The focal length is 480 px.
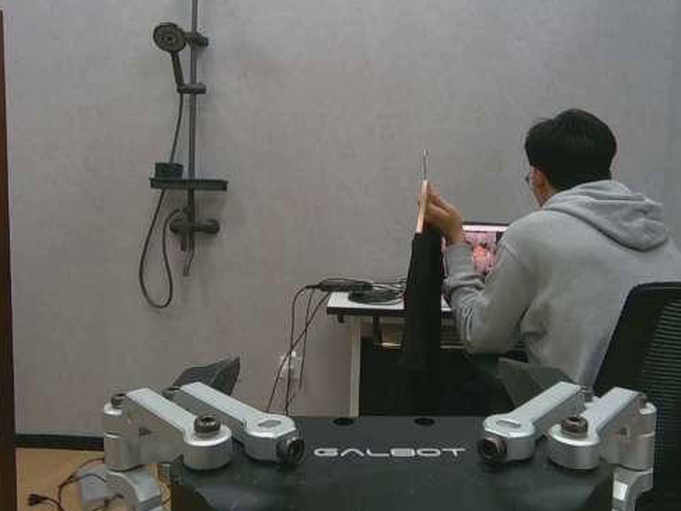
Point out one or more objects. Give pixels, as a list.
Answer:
- garment (423,297)

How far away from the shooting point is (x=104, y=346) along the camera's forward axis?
6.389ft

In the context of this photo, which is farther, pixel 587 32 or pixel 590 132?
pixel 587 32

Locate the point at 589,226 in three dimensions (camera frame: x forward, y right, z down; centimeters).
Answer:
(90.5, 47.0, -5.6)

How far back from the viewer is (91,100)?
1826 mm

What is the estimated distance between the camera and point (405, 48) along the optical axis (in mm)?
1762

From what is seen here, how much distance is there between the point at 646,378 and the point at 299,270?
1295 millimetres

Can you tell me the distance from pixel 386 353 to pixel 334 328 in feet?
0.99

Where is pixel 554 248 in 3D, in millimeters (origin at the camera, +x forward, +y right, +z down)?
(900, 399, -14)

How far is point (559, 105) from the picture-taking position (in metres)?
1.76

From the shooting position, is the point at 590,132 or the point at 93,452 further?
the point at 93,452

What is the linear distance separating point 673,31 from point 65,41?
7.560 feet

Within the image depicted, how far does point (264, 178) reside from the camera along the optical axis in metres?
1.84

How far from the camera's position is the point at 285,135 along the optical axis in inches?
71.54

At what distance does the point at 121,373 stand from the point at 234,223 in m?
0.75

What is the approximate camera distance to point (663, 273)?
898mm

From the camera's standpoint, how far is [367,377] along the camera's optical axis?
5.522 ft
